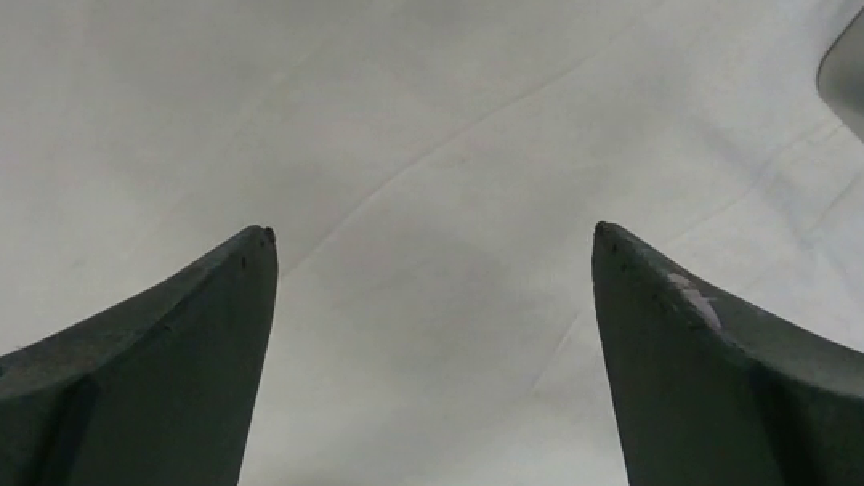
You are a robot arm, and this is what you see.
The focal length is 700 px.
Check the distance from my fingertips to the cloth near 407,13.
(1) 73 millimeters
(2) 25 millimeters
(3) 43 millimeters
1

